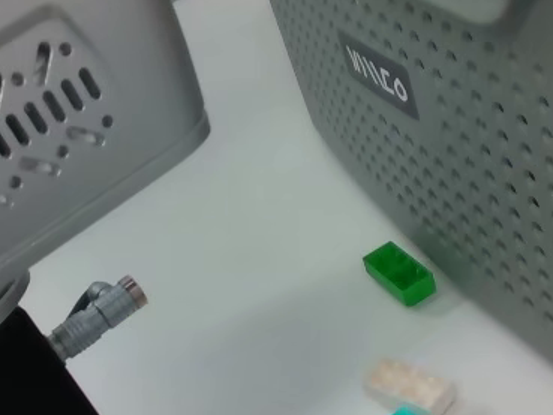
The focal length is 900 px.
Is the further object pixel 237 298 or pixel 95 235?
pixel 95 235

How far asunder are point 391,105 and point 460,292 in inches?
3.65

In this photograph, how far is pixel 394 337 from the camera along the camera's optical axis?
0.38 metres

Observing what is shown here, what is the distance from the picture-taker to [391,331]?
38.3cm

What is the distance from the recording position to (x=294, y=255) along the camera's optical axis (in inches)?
17.31

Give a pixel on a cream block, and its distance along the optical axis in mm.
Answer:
(412, 387), 348 mm

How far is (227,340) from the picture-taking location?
40.8 cm

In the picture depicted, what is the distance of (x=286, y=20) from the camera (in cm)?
42.8

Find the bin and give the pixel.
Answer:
(504,153)

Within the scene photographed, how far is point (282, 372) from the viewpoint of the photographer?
383 mm

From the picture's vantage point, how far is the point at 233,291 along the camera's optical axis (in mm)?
434

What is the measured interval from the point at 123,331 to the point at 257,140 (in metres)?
0.15

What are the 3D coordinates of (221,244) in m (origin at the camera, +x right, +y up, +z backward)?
(-0.028, -0.019, -0.464)

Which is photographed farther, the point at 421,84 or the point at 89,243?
the point at 89,243

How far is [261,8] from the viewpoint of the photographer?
663 millimetres

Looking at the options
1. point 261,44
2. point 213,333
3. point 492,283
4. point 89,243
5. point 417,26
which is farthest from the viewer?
point 261,44

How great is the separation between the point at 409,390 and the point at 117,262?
195 mm

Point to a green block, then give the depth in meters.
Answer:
[399,274], 0.392 meters

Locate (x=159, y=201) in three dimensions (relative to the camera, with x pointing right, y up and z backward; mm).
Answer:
(-66, 4, -512)

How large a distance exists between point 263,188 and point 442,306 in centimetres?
14.1
